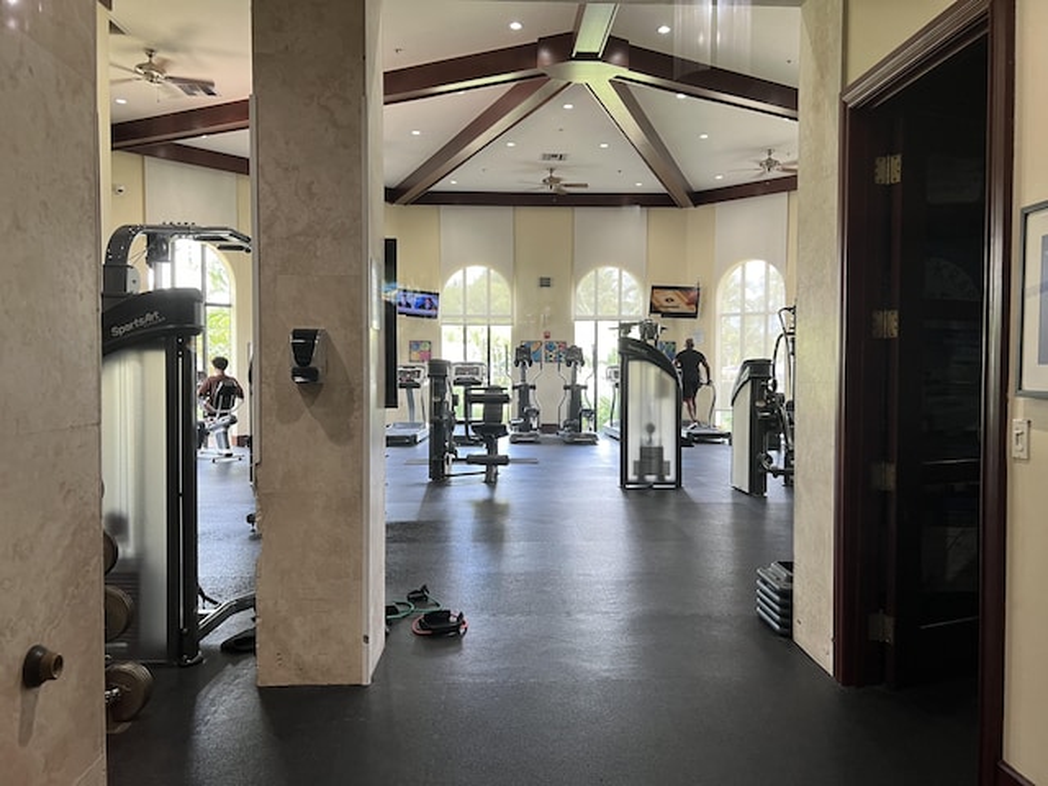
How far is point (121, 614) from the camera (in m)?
2.764
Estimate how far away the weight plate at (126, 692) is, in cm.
254.5
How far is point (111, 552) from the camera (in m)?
2.602
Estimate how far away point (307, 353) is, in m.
2.801
